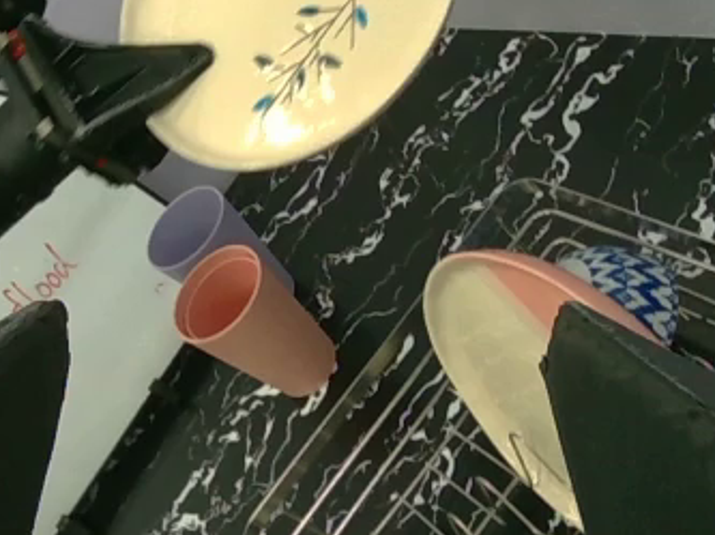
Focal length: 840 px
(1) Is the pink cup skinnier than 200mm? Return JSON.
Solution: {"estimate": true}
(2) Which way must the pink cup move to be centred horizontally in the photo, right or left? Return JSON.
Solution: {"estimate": "right"}
